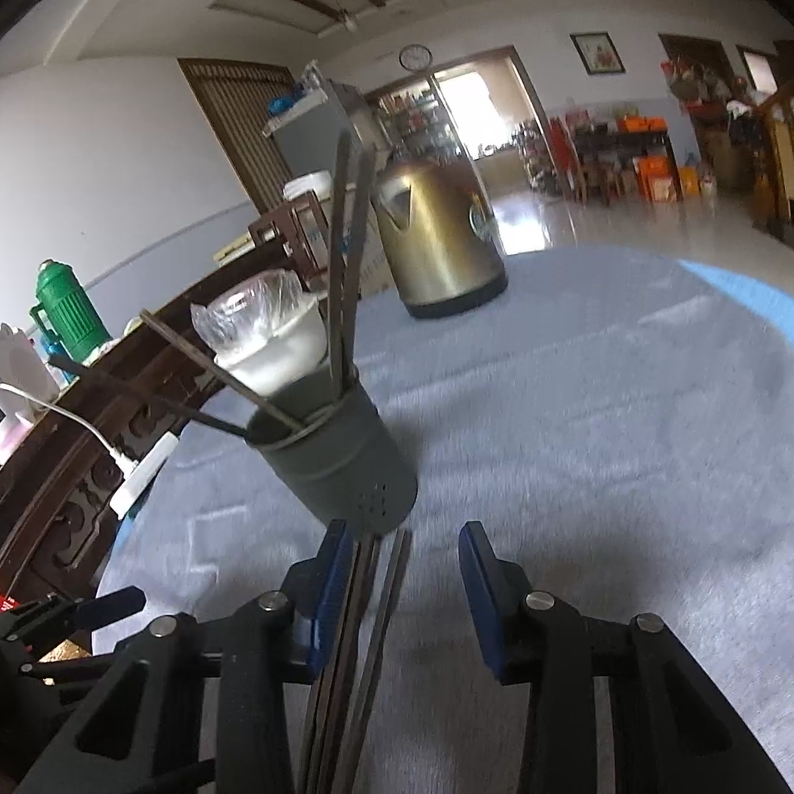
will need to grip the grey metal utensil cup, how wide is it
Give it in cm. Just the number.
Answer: 7.1
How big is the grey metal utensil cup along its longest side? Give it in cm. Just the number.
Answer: 11.8
